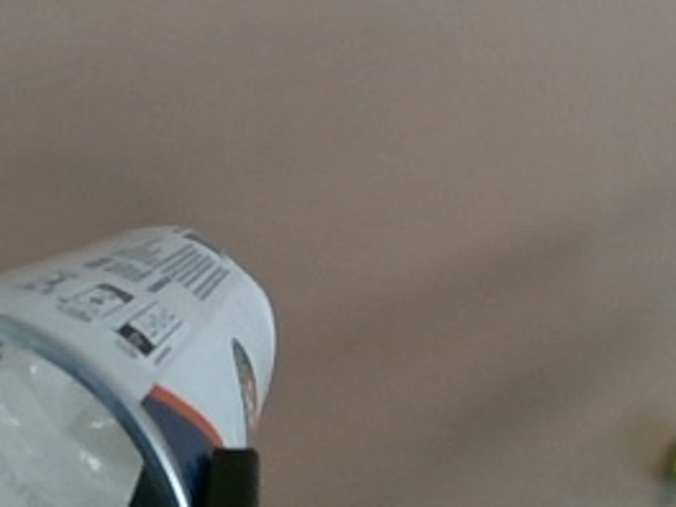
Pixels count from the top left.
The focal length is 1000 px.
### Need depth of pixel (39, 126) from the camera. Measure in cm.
41.0

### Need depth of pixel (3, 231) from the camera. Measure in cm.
40.9

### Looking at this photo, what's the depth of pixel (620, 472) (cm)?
87.0

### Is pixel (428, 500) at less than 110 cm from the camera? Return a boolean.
true

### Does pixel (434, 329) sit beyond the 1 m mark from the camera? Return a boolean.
false

